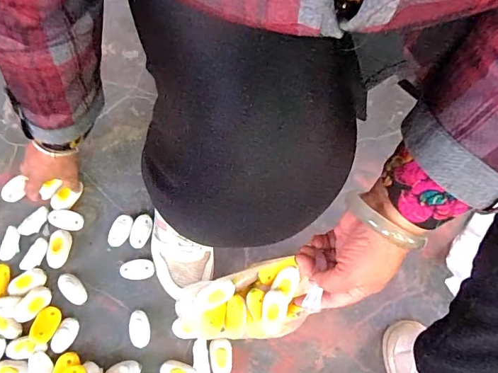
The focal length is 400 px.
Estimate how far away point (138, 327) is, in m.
0.60
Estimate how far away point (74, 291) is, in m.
0.61
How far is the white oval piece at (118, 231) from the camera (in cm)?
64.1
